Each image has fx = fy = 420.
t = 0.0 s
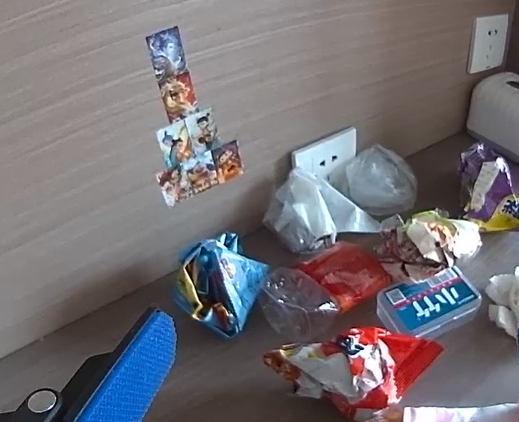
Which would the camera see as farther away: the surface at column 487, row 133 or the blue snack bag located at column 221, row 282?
the surface at column 487, row 133
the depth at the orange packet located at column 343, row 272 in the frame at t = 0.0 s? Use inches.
14.2in
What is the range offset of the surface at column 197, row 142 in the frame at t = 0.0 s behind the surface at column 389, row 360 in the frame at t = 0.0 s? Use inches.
3.8in
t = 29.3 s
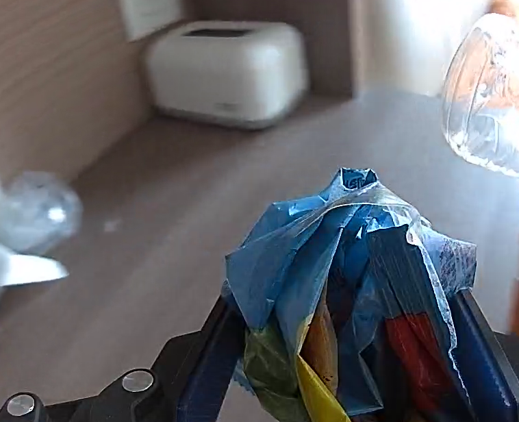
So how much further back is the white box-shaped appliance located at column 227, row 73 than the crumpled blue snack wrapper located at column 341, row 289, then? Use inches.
12.6in
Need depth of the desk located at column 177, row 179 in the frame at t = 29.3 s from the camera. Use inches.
16.1in
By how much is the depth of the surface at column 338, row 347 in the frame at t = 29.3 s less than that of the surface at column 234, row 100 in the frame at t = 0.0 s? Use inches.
11.4in
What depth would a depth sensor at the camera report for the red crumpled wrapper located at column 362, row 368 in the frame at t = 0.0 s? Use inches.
10.3in
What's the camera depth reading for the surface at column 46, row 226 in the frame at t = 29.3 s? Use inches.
13.6in
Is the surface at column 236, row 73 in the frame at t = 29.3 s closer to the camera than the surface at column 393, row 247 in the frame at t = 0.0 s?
no
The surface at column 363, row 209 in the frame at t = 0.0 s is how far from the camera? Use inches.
18.1in
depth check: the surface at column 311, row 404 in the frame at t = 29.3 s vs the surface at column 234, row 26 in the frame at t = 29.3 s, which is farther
the surface at column 234, row 26 in the frame at t = 29.3 s
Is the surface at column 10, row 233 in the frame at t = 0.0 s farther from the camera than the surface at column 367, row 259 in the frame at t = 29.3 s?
yes
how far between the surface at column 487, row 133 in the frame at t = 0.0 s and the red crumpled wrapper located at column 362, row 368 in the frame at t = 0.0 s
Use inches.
17.1in
